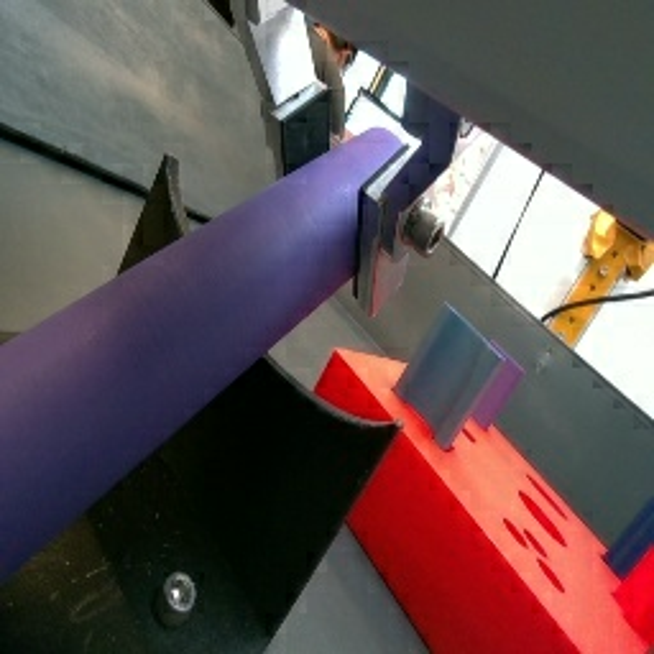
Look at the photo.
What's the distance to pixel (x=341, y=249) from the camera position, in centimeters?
12.2 centimetres

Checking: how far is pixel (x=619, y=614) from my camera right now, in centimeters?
22.4 centimetres

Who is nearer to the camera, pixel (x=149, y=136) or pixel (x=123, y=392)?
pixel (x=123, y=392)

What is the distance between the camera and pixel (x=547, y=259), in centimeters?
55.5 centimetres

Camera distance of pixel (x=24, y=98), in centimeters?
26.8 centimetres

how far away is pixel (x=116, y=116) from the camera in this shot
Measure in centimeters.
33.3 centimetres

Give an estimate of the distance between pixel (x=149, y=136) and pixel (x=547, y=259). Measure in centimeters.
51.7 centimetres

